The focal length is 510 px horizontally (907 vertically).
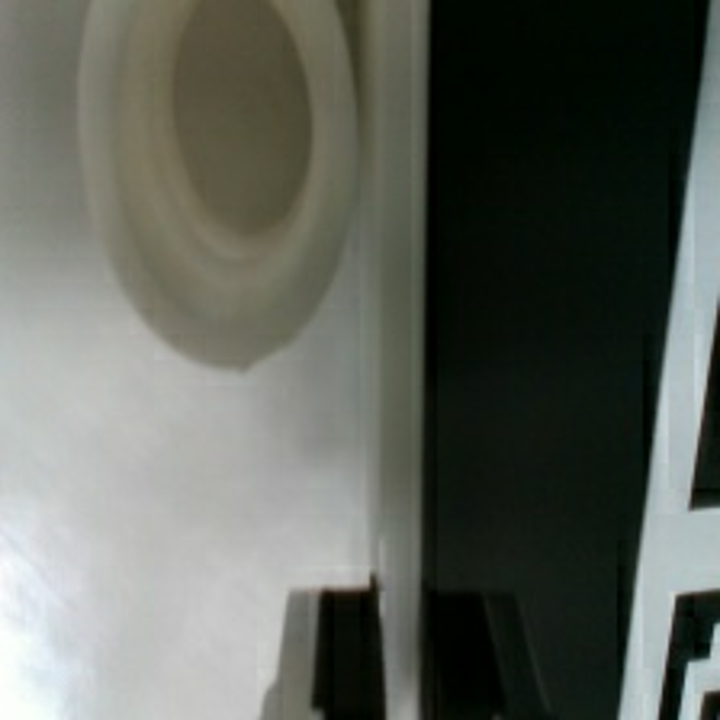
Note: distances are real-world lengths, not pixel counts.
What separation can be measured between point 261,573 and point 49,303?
0.173 ft

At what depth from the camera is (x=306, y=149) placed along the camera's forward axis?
11.1 centimetres

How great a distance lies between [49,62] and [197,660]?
2.97 inches

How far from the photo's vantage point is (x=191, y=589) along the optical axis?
113mm

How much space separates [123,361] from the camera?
0.101 meters

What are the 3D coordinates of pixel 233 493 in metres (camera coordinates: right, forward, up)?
(-0.029, 0.110, -0.017)

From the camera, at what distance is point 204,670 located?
0.385 feet

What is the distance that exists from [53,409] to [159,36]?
0.047m

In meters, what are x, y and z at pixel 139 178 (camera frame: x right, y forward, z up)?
(-0.046, 0.104, 0.020)

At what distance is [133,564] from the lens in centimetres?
11.0

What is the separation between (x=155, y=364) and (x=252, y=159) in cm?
3.2

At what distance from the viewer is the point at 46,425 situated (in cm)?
10.2

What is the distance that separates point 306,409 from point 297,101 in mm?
37

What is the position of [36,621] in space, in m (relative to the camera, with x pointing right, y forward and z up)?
(-0.071, 0.110, -0.033)

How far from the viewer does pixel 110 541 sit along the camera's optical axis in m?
0.108

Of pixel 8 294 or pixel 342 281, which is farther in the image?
pixel 342 281

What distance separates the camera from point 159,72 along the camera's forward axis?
103 millimetres

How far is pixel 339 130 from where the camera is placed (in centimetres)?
10.7

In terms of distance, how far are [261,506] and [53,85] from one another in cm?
6.0

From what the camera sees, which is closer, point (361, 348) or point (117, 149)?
point (117, 149)
